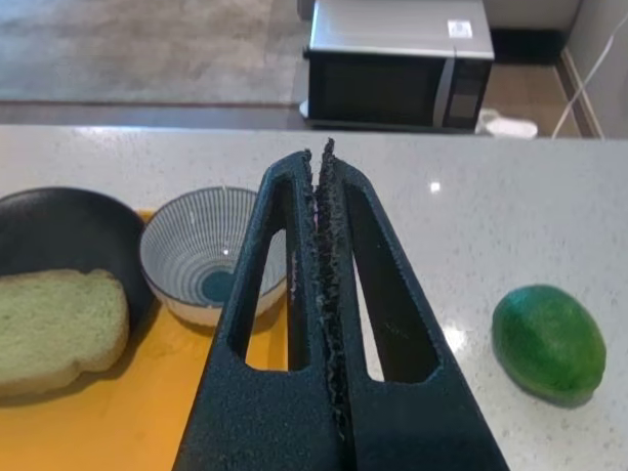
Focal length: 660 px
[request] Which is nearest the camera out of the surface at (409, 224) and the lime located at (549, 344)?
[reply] the lime located at (549, 344)
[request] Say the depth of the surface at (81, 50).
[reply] roughly 2220mm
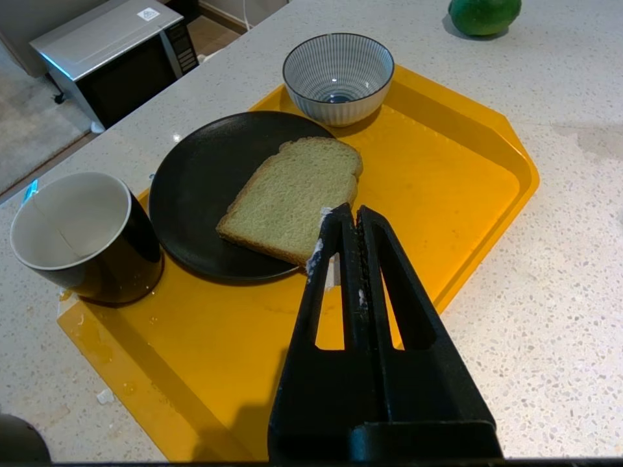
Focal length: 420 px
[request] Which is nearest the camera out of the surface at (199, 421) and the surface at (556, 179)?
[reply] the surface at (199, 421)
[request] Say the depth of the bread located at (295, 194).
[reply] roughly 383mm
